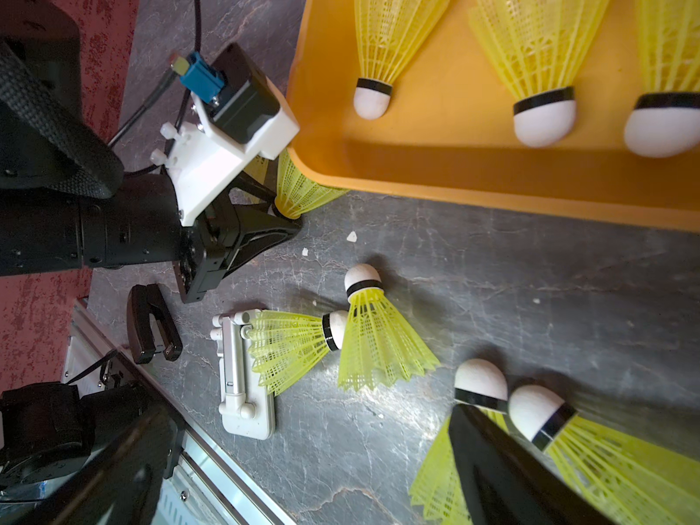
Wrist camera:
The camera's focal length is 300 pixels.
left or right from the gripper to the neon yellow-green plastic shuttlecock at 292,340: left
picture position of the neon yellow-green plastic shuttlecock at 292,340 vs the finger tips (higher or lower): higher
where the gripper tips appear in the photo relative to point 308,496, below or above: above
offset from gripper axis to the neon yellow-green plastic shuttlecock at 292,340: 13mm to the left / 63mm down
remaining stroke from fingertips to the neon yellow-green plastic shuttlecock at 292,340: 109mm
